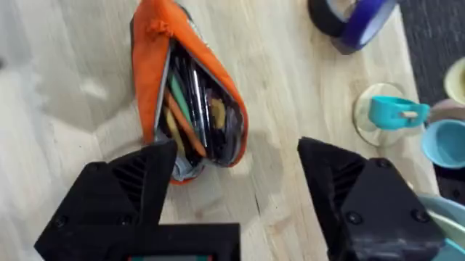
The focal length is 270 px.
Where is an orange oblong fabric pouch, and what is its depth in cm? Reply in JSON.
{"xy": [165, 37], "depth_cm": 26.9}
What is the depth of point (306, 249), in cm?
40.2
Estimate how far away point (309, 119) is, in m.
0.404
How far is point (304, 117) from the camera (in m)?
0.403
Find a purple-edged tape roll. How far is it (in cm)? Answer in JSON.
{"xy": [356, 31], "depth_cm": 35.4}
